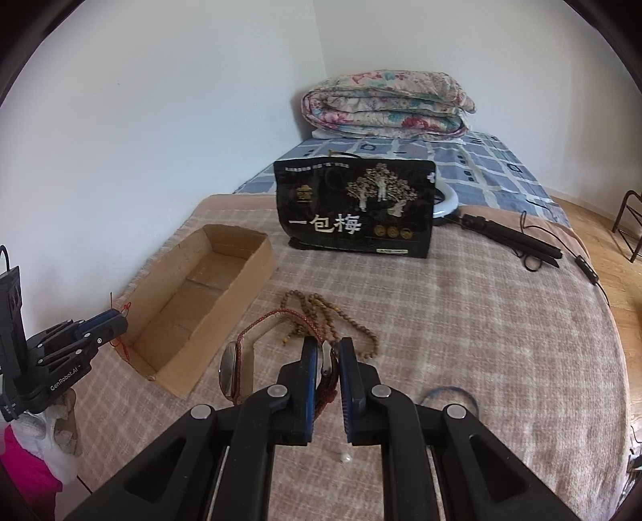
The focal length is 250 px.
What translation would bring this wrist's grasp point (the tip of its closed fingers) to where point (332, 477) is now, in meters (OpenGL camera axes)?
(0.007, -0.149, -0.045)

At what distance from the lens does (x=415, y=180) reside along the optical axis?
0.973 ft

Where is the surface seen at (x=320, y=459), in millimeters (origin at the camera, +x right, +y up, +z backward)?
(-3, -172, -190)

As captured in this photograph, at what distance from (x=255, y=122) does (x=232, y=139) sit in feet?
0.48

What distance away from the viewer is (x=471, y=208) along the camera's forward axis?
43.6cm

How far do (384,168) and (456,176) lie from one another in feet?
1.50

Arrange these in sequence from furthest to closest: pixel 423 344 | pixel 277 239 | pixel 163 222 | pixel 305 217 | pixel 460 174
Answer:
pixel 460 174
pixel 163 222
pixel 277 239
pixel 305 217
pixel 423 344

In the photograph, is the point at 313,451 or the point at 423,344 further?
the point at 423,344

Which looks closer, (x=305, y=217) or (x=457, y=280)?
(x=457, y=280)

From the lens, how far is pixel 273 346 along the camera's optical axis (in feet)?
0.95

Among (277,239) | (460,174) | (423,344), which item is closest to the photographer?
(423,344)

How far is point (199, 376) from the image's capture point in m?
0.26

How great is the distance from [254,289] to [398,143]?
85.5cm

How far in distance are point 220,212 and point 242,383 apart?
1.826ft

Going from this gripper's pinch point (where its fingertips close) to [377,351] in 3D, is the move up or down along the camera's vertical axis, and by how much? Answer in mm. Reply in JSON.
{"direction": "down", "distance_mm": 45}

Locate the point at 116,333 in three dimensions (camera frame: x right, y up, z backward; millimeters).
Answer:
(-201, -53, -174)

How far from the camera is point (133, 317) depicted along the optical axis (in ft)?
1.00

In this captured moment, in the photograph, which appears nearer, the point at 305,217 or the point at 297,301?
the point at 297,301

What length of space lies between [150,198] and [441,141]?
1.07 metres

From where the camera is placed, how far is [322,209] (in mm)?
360

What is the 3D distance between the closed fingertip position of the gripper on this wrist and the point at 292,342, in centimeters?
17.2

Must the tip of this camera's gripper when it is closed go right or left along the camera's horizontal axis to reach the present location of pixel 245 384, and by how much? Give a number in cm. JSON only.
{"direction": "left", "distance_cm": 4.0}

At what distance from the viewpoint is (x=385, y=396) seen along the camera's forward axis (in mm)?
70

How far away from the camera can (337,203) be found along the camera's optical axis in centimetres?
35.1

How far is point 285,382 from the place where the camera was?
0.270 feet

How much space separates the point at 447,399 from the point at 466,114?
106.7 cm

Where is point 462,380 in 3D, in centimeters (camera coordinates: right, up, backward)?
(15.0, -11.0, -21.9)
